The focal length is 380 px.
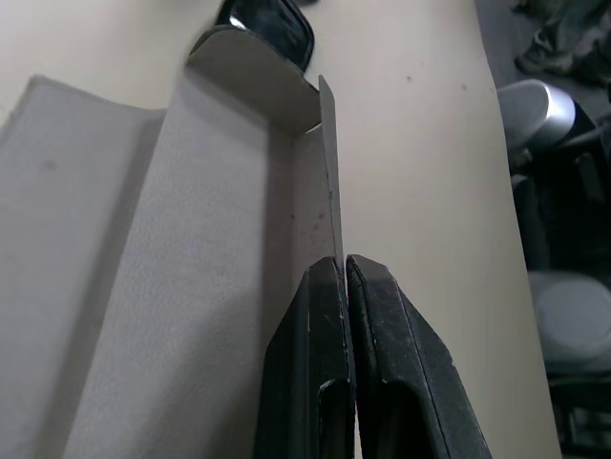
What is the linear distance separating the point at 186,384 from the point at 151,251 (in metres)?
0.04

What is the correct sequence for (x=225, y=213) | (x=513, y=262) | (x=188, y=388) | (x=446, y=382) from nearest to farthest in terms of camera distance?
(x=446, y=382), (x=188, y=388), (x=225, y=213), (x=513, y=262)

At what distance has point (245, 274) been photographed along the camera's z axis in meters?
0.12

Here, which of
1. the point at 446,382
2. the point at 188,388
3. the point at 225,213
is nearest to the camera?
the point at 446,382

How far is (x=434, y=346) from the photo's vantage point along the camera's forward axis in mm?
65

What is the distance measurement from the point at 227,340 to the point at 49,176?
3.06 inches

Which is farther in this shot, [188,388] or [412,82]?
[412,82]

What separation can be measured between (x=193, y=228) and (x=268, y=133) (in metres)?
0.06

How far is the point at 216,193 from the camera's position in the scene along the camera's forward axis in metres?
0.12

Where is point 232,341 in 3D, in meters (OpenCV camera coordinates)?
(-0.020, 0.030, 0.101)

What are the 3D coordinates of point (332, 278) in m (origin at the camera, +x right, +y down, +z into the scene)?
(0.006, 0.010, 0.080)

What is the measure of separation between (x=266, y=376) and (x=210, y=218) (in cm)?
6.9

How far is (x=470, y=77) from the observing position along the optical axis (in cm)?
24.2

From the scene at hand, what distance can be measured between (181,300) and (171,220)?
2.6 centimetres

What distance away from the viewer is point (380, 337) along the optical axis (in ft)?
0.21

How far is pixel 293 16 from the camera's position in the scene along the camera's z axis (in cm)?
19.6

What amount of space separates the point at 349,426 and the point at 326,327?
1.6 centimetres

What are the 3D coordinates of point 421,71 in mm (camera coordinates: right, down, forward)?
(71, -99, 228)

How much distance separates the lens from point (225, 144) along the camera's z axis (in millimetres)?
139

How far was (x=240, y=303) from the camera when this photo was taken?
0.356ft

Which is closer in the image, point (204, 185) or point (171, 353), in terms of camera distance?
point (171, 353)

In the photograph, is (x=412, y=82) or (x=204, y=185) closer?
(x=204, y=185)

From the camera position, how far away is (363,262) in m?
0.09
